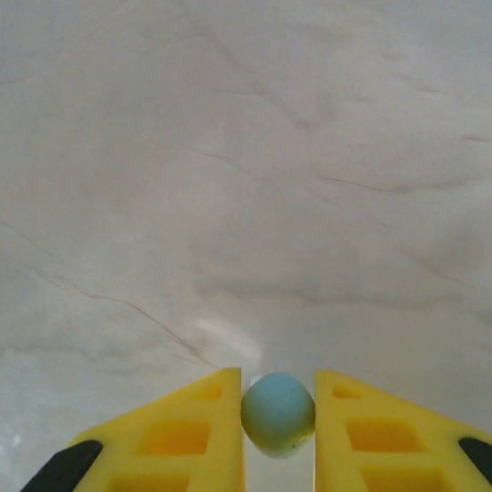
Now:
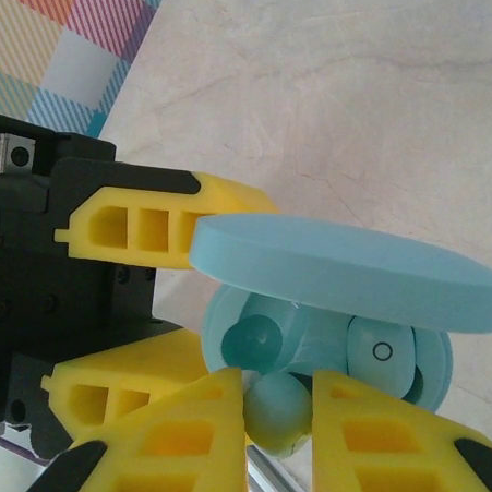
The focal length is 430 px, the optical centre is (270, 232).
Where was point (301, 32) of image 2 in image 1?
out of view
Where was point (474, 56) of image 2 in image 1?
out of view
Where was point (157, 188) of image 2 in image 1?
moved
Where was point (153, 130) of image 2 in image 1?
out of view
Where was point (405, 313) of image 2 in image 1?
moved
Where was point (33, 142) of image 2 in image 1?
out of view
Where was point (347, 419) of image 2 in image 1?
on the gripper
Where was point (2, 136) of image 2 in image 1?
out of view
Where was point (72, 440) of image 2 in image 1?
on the gripper
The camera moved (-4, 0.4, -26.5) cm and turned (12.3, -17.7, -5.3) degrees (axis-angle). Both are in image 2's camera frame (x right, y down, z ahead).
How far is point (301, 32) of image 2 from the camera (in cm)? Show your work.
Match in image 1: out of view, so can't triangulate
Depth ≈ 43.2 cm
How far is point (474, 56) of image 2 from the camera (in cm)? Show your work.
Match in image 1: out of view, so can't triangulate
Depth ≈ 33.4 cm
